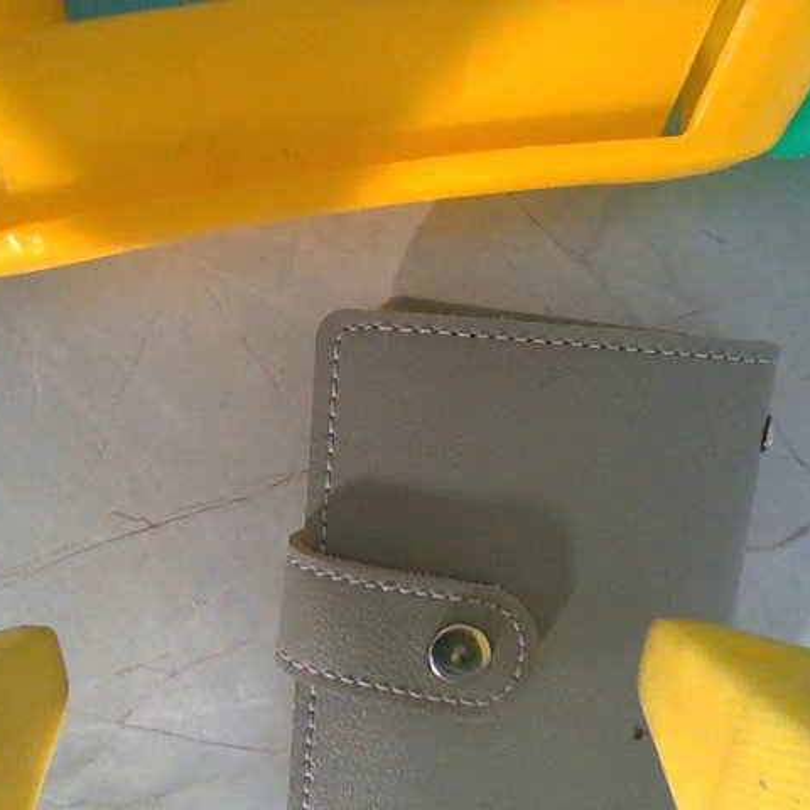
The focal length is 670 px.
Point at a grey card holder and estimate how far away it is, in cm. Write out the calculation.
Position in the image: (532, 488)
Edge pixels: (288, 549), (734, 599)
Span in pixels = √((734 - 288)² + (599 - 549)²) = 449 px
Real span ≈ 7.6 cm
Distance = focal length · real span / span in pixels = 670 · 7.6 / 449 = 11.3 cm
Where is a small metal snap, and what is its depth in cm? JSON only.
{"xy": [461, 650], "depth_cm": 10.4}
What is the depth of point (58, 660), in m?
0.09
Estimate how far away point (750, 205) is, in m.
0.12
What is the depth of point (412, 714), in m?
0.11
